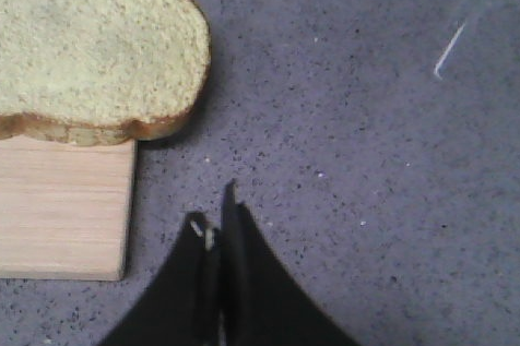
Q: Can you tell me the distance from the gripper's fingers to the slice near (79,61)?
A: 21.4cm.
